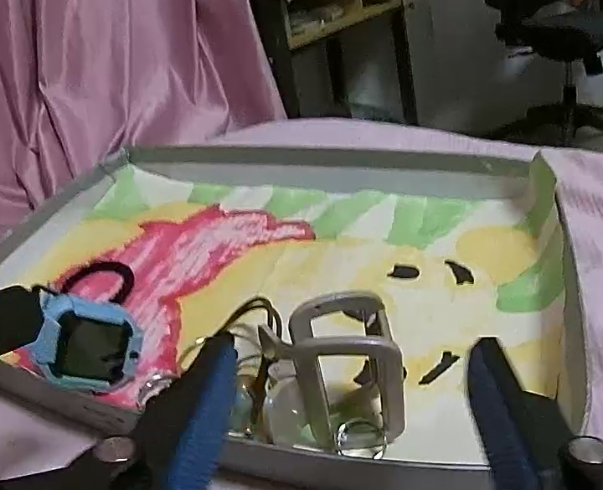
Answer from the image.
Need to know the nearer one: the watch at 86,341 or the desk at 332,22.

watch

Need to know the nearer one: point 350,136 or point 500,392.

point 500,392

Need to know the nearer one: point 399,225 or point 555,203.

point 555,203

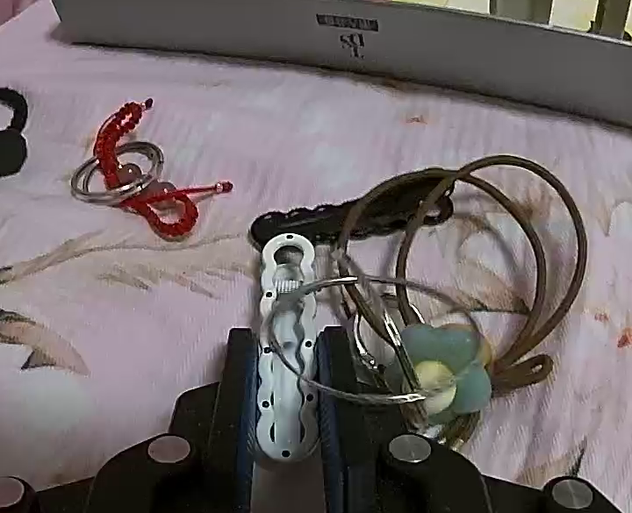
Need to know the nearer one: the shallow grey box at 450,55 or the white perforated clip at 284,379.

white perforated clip

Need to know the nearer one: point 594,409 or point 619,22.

point 594,409

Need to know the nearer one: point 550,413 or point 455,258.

point 550,413

